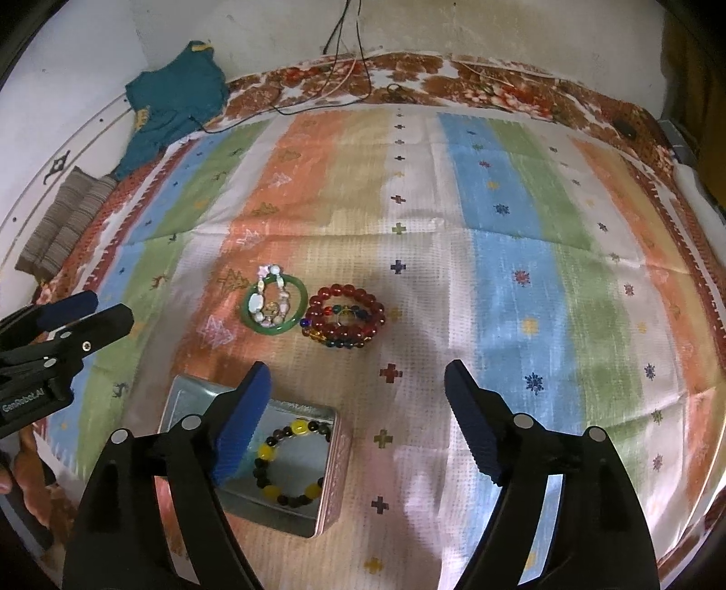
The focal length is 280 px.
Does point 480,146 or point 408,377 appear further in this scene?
point 480,146

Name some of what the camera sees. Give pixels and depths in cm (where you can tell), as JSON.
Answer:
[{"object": "darker blue-and-amber strand", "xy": [338, 339]}, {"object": "small ring", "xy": [346, 312]}, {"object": "square metal tin", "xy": [333, 454], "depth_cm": 14.8}, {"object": "black-and-yellow bead bracelet", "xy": [290, 459]}]

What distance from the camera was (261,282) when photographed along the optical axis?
29.5cm

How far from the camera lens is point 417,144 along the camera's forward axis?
1.394 feet

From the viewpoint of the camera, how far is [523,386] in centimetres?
21.5

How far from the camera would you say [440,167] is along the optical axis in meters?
0.384

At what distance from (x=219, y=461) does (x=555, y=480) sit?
0.259m

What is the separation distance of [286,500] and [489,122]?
704mm

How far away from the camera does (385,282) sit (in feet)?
0.938

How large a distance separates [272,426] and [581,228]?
0.459 metres

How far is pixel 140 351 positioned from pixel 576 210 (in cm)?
64.2

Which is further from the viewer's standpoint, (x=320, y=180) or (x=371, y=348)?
(x=320, y=180)

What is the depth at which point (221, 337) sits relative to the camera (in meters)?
0.270

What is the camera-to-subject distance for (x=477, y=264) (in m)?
0.281

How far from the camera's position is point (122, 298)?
0.314 meters

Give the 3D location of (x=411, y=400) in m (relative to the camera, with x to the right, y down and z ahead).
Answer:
(0.040, 0.086, 0.217)

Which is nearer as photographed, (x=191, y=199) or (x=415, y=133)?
(x=191, y=199)

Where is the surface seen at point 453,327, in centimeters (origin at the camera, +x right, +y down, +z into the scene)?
(8.5, 2.9, 25.2)
